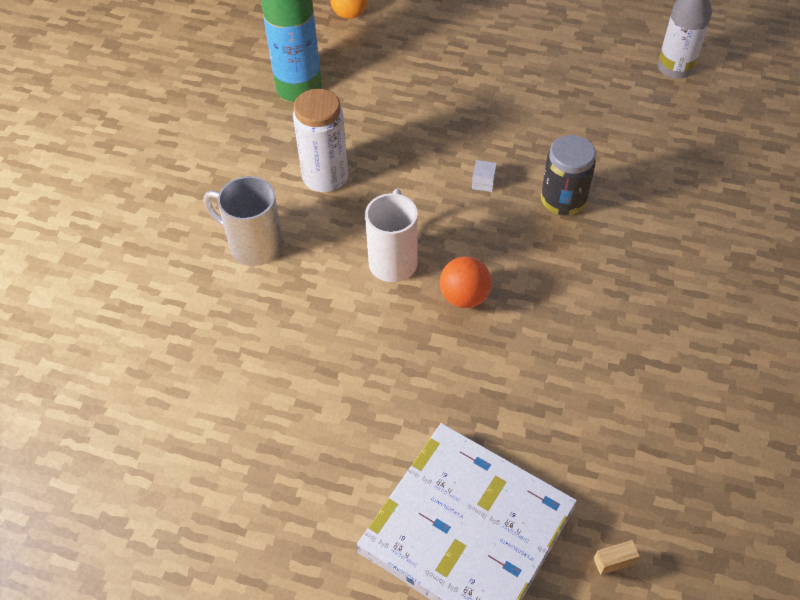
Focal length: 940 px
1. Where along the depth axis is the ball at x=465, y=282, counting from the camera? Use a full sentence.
Relative to the camera, the ball at x=465, y=282 sits at a depth of 4.0 feet.
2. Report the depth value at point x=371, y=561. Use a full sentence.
Along the camera's viewing axis, point x=371, y=561 is 3.5 feet out.
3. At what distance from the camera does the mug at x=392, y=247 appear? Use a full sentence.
The mug at x=392, y=247 sits 4.1 feet from the camera.
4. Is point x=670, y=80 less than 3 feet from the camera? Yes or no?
no
